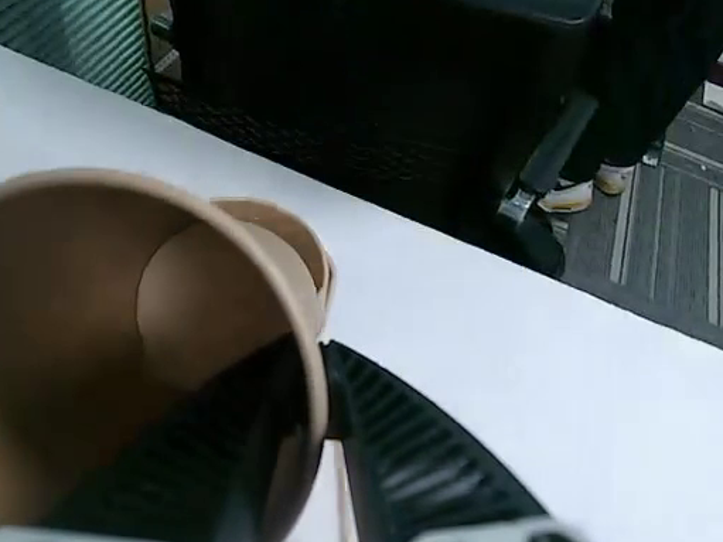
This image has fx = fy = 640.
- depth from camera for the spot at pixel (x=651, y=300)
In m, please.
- around 1.309 m
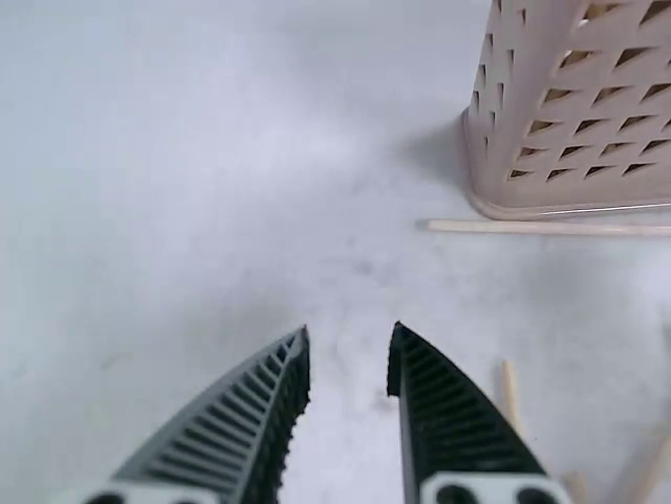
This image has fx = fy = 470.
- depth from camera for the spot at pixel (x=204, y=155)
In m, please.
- around 0.250 m
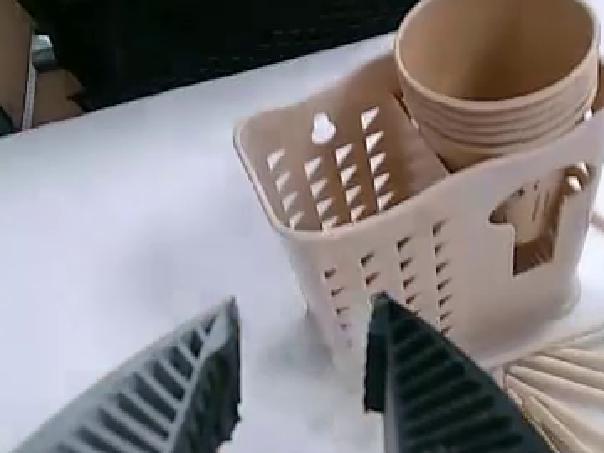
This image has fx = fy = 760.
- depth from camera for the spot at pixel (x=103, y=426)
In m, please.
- around 0.099 m
